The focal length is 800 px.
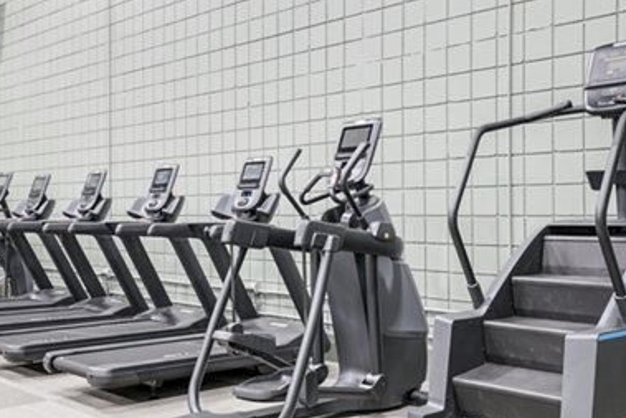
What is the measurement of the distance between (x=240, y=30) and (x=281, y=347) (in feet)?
8.45

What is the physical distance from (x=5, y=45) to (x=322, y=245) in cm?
690

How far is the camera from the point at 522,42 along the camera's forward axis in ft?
13.5

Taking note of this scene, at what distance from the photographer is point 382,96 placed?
481 cm

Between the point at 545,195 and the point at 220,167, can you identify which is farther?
the point at 220,167

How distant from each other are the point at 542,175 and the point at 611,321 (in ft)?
5.35

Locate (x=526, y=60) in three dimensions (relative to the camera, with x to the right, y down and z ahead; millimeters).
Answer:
(1066, -744, 4106)

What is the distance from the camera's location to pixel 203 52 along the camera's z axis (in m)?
6.16

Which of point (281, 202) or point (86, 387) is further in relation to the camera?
point (281, 202)

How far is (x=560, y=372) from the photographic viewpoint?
8.79ft

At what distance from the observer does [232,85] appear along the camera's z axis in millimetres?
5902

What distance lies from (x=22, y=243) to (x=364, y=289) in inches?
152

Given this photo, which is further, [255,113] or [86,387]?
[255,113]

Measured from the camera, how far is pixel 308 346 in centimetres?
294

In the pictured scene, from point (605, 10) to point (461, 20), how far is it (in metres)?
0.81

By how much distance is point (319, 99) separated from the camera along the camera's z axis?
17.1 ft

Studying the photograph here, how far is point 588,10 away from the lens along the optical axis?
3.86m

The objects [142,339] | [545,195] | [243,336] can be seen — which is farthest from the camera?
[142,339]

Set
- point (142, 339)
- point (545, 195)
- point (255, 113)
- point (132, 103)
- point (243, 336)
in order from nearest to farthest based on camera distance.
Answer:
point (243, 336)
point (545, 195)
point (142, 339)
point (255, 113)
point (132, 103)

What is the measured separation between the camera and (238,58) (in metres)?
5.85

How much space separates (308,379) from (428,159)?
67.4 inches

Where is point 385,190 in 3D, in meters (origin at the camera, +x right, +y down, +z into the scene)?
(0.43, -0.11, 4.81)

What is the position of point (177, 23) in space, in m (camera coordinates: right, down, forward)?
(-1.09, -1.49, 6.42)
